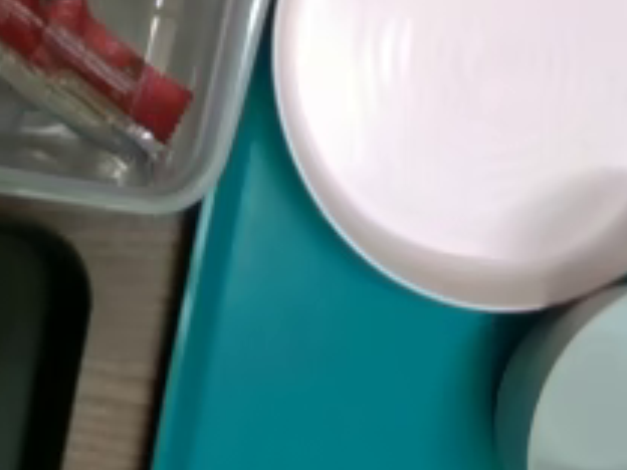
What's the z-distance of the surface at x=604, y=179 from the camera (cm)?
~40.1 cm

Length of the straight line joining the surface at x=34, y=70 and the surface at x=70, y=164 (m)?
~0.063 m

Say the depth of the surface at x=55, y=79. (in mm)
~271 mm

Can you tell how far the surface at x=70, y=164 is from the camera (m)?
~0.331 m

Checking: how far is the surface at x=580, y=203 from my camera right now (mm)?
~399 mm

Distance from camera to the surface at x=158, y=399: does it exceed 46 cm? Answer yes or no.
no

